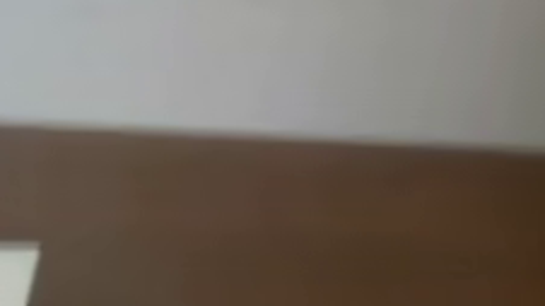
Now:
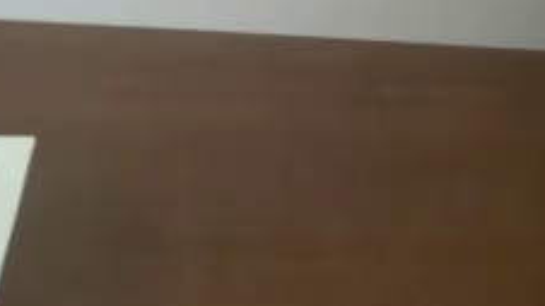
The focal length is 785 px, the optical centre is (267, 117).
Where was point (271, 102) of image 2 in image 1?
[269, 206]
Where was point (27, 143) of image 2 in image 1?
[33, 250]
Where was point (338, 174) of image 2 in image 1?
[336, 279]
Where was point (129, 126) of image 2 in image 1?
[131, 232]
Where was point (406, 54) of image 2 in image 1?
[400, 156]
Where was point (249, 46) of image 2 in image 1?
[248, 150]
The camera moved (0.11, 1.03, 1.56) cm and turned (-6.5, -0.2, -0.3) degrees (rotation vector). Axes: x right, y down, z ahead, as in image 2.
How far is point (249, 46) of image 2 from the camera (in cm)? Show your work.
Match in image 1: (248, 150)
Lens distortion: small
With the camera's turn undone = (248, 150) rotated by (6.5, 0.2, 0.3) degrees = (251, 61)
Shift in y = 61 - 46 = 15 px
Pixels from centre = 61 - 117 = -56 px
Depth = (focal length · move down - pixels from centre · move ahead) / shift = (785 · 1.03 - (-56) · 1.56) / 15 = (808.55 - (-87.36)) / 15 = 895.91 / 15 = 59.7 cm
